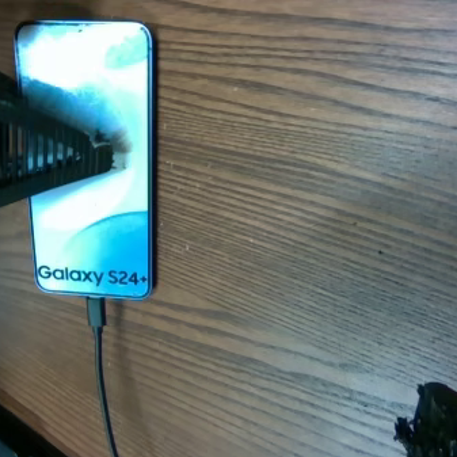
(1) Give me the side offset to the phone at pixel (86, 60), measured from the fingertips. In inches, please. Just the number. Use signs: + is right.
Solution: -2.6
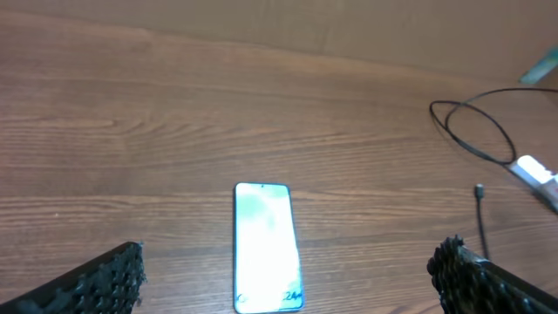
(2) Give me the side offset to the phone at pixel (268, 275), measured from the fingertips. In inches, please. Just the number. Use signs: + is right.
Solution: -0.5
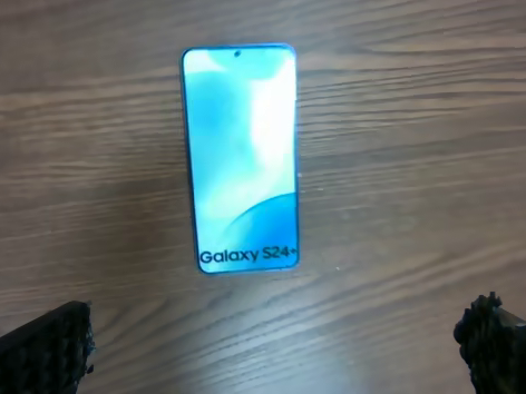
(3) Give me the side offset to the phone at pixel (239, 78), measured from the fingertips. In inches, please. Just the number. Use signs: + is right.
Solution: -0.7
